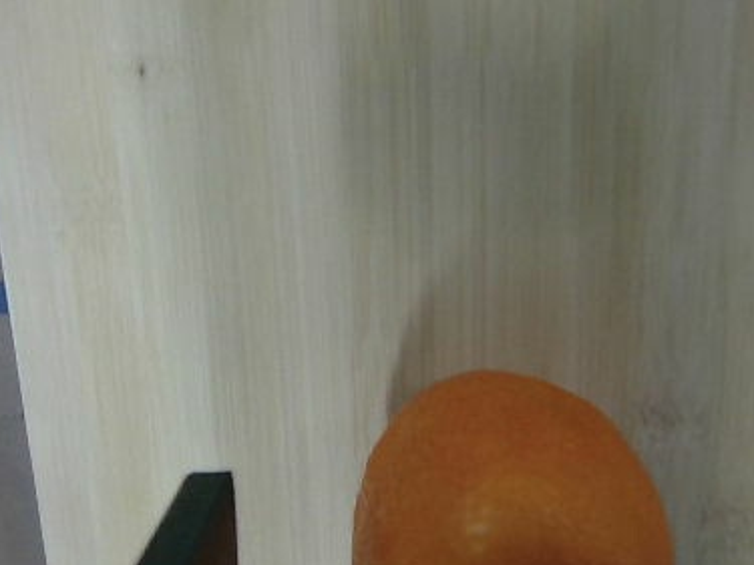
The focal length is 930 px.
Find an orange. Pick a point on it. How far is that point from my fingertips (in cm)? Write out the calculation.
Where the fingertips would meet: pixel (512, 494), depth ~ 16.0 cm
Orange: pixel (511, 519), depth ~ 19.0 cm
Ahead = object depth - fingertip depth = 19.0 - 16.0 = 3.0 cm
Right of the fingertips ~ 0.2 cm
Down from the fingertips ~ 1.6 cm
Straight-line distance = sqrt(ahead**2 + right**2 + down**2) = sqrt(3.0**2 + 0.2**2 + 1.6**2) = 3.4 cm
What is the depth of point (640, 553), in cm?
19.7
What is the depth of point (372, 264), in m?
0.242
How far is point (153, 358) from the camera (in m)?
0.254
